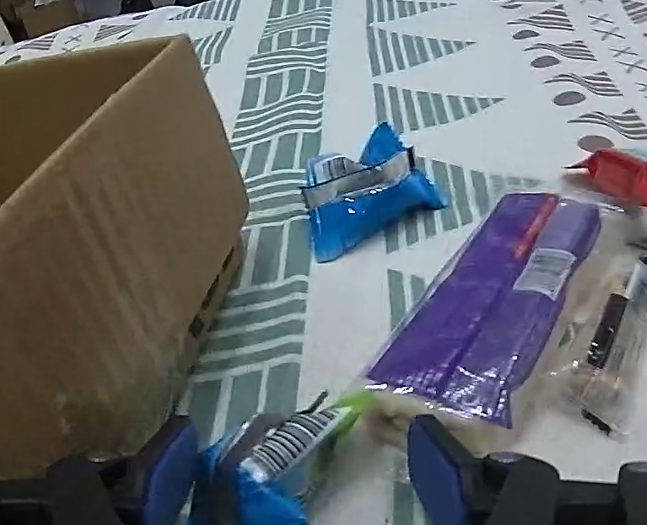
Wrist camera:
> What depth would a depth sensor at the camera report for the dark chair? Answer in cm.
I can't find the dark chair in this picture.
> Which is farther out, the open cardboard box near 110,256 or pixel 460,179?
Probably pixel 460,179.
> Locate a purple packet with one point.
489,324
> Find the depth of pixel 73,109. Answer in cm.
The depth is 22.9 cm.
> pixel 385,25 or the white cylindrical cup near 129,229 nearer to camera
I can't find the white cylindrical cup in this picture.
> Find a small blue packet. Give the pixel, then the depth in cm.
257,488, 13.7 cm
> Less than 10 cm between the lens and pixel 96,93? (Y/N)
N.
